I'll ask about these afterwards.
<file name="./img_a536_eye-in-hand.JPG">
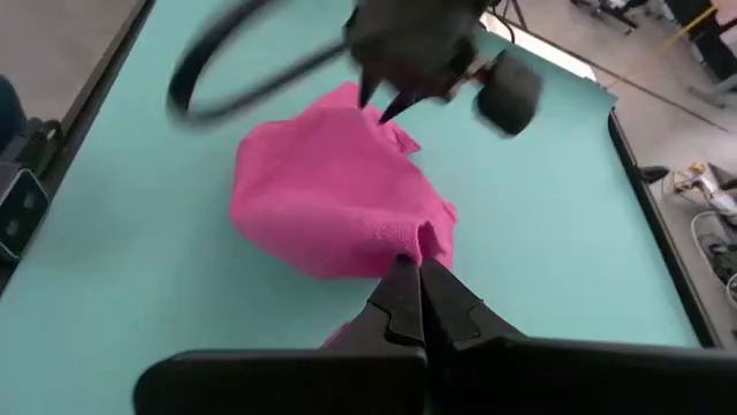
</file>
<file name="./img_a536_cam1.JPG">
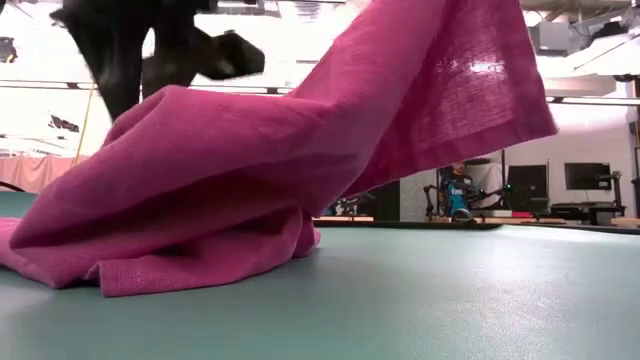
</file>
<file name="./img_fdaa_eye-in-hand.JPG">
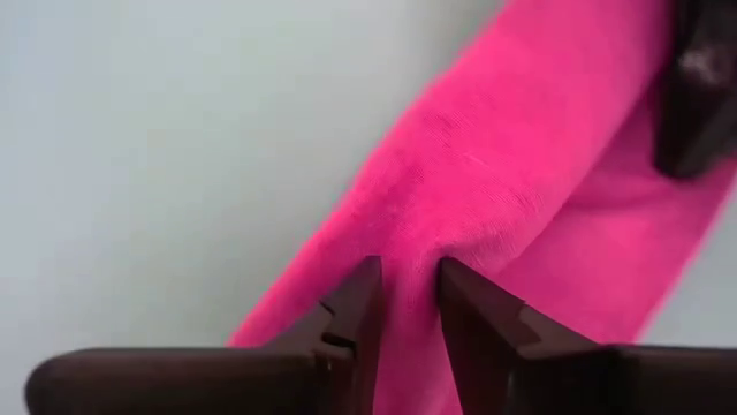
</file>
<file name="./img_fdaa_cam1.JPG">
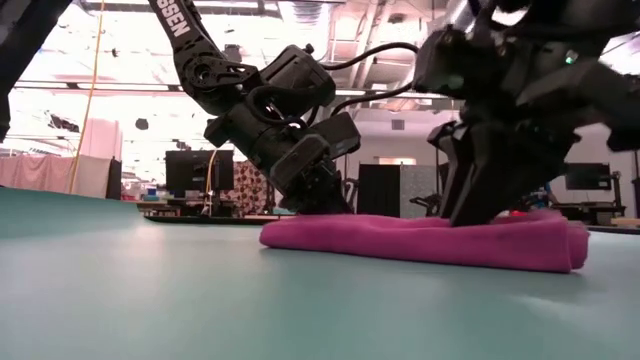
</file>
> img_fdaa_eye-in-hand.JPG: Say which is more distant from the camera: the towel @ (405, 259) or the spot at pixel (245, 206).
the spot at pixel (245, 206)
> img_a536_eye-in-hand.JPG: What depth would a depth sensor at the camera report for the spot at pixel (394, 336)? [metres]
roughly 0.062 meters
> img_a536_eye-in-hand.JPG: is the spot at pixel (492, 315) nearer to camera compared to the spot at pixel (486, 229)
yes
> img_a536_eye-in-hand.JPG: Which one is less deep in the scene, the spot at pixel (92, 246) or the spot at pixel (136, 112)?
the spot at pixel (92, 246)
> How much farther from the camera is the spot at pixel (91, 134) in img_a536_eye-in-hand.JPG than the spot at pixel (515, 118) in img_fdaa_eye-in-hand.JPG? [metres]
0.162 meters
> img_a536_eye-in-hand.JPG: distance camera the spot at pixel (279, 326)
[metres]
roughly 0.277 meters
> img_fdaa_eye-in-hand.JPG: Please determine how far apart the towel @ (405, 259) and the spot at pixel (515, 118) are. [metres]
roughly 0.057 meters
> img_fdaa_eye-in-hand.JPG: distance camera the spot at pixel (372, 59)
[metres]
roughly 0.140 meters
